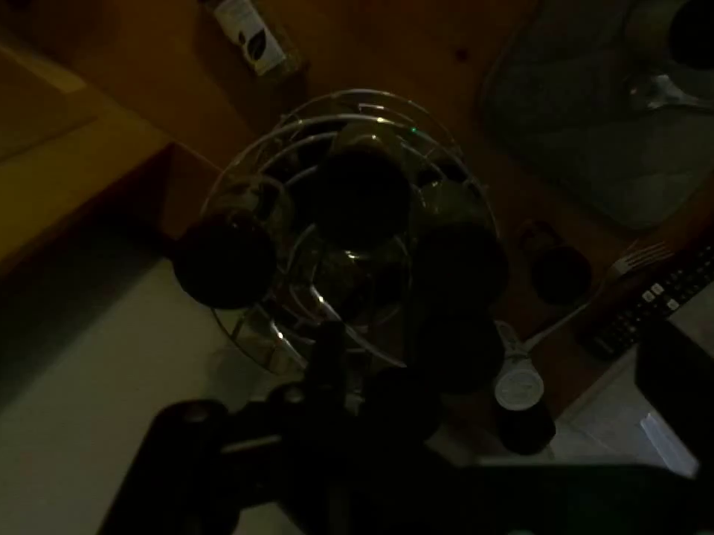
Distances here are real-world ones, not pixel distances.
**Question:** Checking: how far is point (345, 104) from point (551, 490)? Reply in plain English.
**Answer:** About 39.4 centimetres.

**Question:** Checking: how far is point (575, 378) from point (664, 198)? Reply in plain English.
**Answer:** About 20.0 centimetres.

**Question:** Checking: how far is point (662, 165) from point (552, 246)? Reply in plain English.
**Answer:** About 13.4 centimetres.

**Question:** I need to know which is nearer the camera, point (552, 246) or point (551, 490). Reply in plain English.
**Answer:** Point (551, 490) is closer.

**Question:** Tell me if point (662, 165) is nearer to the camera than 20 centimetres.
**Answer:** no

